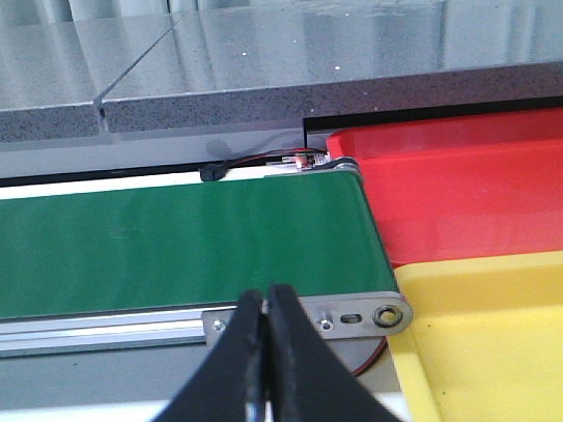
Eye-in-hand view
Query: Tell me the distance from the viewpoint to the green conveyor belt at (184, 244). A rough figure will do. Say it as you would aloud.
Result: thirty-four centimetres
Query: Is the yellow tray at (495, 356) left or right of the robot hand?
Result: right
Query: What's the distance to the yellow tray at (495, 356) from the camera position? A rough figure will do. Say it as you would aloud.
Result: thirty-two centimetres
